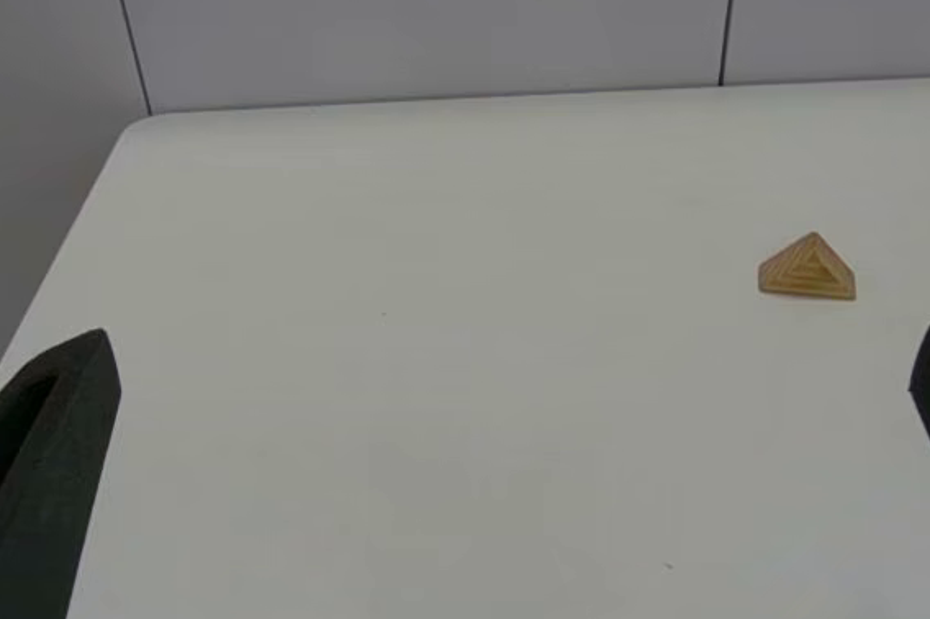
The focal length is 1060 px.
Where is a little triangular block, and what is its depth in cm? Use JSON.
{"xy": [806, 271], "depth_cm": 53.6}
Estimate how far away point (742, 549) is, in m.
0.417
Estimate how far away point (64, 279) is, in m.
0.578
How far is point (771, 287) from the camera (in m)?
0.544
